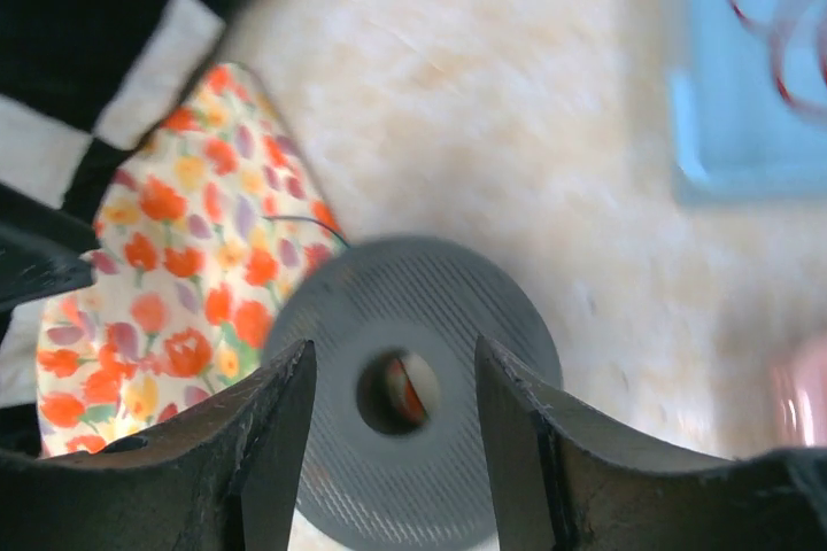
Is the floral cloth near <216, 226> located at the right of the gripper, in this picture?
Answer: no
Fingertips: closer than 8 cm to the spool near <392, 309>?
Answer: no
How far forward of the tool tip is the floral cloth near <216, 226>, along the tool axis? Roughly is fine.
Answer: roughly 24 cm
